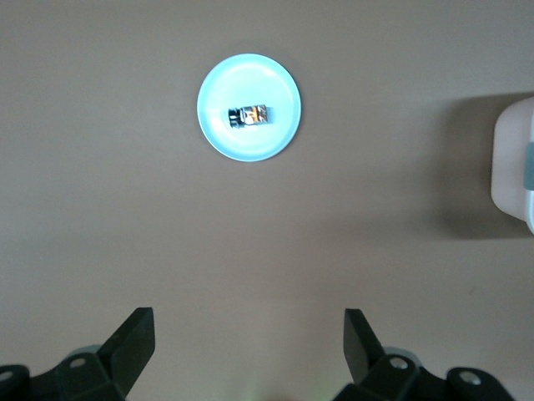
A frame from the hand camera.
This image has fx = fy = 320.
Query: Compared with 32 centimeters, is the light blue plate located at <271, 138> wider? (Y/N)
Result: N
Query: Using the wrist camera's axes, express the position of the light blue plate located at <271, 138> relative to the orange switch located at <250, 115> as left/right, up/down and forward/back distances.
Result: right: 3.7 centimeters, down: 3.4 centimeters, forward: 2.6 centimeters
